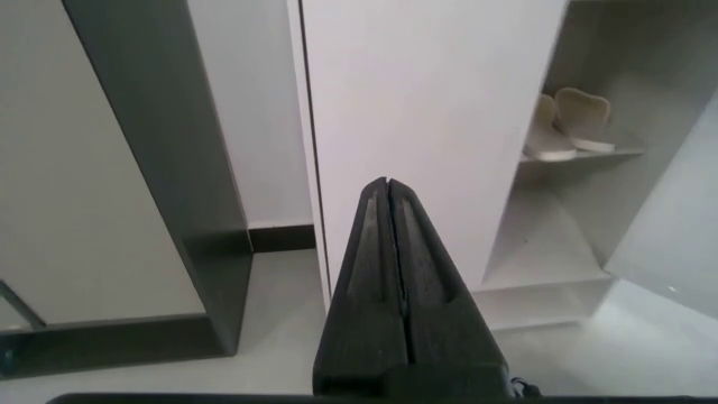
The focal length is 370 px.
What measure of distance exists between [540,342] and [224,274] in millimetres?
536

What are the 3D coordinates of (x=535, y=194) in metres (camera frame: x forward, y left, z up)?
(0.693, -0.335, 0.025)

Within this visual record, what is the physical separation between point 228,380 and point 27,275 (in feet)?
0.993

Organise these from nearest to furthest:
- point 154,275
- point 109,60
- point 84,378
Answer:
point 109,60 → point 154,275 → point 84,378

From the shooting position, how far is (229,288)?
1.953ft

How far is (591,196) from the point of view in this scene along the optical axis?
590 mm

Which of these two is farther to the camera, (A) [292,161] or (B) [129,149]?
(A) [292,161]

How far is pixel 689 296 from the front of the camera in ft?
1.638

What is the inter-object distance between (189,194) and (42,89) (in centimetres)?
18.7

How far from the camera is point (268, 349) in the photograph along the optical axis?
0.610m

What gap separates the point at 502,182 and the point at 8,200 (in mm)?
520

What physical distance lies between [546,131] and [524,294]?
0.294 meters

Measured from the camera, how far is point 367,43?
0.307 metres

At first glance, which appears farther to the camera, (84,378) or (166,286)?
(84,378)

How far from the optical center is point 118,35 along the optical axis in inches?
12.74

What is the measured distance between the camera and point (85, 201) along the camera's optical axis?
1.232 feet

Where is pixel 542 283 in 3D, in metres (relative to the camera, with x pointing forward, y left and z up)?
(0.551, -0.277, -0.114)

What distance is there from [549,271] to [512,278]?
0.063m

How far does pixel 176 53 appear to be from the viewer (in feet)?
1.474

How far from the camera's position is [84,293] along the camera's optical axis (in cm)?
46.0

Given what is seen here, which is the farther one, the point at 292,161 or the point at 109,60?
the point at 292,161

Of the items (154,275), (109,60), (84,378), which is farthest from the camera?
(84,378)

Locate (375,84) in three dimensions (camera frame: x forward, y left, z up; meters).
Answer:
(0.331, -0.014, 0.111)
